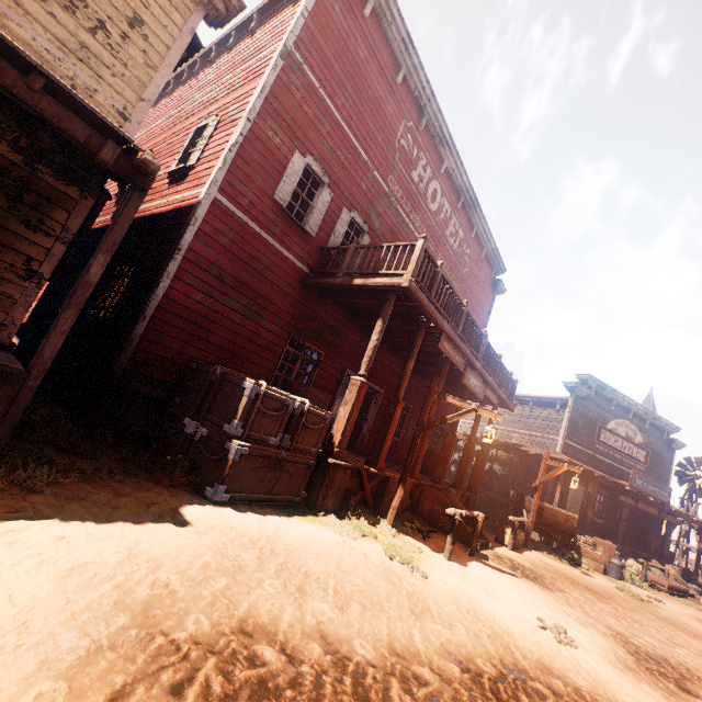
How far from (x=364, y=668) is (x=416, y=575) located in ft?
9.14

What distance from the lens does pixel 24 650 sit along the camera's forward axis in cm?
184

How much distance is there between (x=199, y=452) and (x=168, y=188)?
665cm

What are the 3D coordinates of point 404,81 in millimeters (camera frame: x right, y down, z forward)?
(1679, -8499, 11078)

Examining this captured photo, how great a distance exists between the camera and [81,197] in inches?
213

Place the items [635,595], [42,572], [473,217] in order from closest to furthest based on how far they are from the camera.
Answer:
[42,572] → [635,595] → [473,217]

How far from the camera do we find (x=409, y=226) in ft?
41.1

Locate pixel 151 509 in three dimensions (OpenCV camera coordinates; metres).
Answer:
(-2.27, 1.81, 4.00)

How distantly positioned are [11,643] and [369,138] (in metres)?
11.7

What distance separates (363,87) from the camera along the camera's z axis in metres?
9.80

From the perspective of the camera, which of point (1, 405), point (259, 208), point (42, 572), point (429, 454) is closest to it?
point (42, 572)

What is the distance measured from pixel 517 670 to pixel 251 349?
7.03 m

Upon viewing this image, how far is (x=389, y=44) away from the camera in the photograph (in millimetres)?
10344

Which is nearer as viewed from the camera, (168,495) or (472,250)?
(168,495)

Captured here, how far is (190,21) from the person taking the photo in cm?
617

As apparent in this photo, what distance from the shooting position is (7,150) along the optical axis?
4750mm

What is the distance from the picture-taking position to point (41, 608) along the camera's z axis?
2129mm

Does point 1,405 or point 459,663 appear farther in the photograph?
point 1,405

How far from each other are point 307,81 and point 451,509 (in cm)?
1005

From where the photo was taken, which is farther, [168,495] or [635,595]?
[635,595]

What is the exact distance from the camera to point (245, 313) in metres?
8.02

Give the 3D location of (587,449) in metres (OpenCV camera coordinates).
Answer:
(13.01, 5.40, 19.31)

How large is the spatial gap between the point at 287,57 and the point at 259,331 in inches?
244
